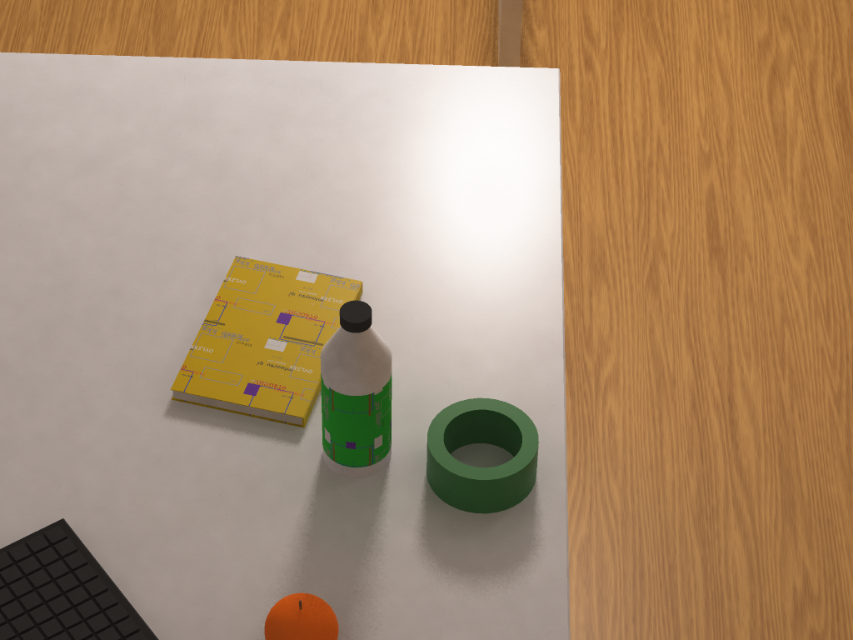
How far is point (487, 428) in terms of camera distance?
7.694 ft

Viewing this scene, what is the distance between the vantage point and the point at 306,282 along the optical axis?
2.501 meters

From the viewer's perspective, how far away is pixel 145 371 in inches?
95.48

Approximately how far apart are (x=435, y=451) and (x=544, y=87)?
0.629m

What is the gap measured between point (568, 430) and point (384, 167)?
0.738m

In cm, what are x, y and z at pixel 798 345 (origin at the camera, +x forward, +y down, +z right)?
(340.0, 3.6, 52.7)

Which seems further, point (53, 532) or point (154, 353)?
point (154, 353)

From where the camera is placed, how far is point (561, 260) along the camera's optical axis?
2552 mm

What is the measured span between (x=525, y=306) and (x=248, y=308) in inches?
11.32

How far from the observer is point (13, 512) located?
2288mm

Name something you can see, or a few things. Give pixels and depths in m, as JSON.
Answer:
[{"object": "bottle", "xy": [356, 395], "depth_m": 2.245}]

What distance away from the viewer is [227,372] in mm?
2404

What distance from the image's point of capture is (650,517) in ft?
10.387

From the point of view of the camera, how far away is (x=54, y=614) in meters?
2.183

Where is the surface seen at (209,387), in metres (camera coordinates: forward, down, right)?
(2.389, 0.068, -0.216)

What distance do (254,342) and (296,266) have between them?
135 mm

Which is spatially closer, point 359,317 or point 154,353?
point 359,317

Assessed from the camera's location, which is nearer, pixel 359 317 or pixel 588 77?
pixel 359 317
